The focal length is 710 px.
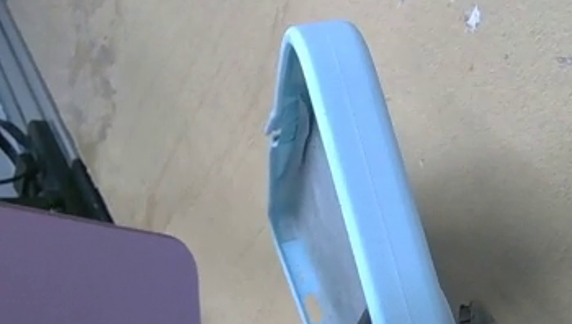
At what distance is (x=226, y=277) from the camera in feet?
1.077

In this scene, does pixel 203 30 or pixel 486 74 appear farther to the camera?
pixel 203 30

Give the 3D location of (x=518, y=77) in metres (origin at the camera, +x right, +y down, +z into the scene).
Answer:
(0.062, -0.023, 0.185)

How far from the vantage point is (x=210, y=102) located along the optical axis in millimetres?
339

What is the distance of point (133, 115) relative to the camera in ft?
1.378

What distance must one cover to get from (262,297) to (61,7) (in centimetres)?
30.6

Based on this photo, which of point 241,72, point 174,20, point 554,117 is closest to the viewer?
point 554,117

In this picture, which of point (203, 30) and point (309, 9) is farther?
point (203, 30)

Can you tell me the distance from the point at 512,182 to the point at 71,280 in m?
0.115

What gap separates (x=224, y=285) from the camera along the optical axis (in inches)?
12.93

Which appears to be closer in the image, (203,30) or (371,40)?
(371,40)

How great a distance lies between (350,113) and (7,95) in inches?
22.57

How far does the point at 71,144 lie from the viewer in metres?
0.511

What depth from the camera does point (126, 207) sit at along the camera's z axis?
0.430 metres

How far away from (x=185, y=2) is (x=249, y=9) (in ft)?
0.201

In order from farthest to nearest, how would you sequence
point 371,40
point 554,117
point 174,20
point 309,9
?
point 174,20, point 309,9, point 371,40, point 554,117

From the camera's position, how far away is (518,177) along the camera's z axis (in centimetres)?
18.4

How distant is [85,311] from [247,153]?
136 mm

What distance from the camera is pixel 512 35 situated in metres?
0.187

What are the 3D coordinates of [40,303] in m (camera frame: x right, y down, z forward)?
(-0.056, 0.033, 0.176)

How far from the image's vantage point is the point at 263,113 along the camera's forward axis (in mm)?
299

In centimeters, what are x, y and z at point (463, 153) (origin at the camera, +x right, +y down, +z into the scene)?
(5.1, -0.3, 20.2)
